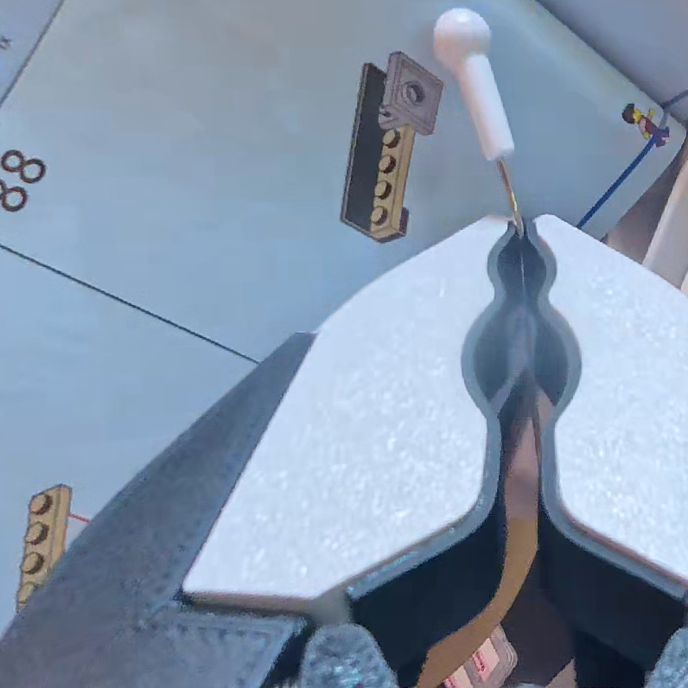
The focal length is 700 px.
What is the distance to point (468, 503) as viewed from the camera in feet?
0.240

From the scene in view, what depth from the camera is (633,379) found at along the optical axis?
0.271 feet

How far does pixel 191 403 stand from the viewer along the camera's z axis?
14.1 centimetres

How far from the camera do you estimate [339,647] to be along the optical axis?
64mm

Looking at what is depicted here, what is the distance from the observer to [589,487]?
0.236 ft

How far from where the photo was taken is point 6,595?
151mm
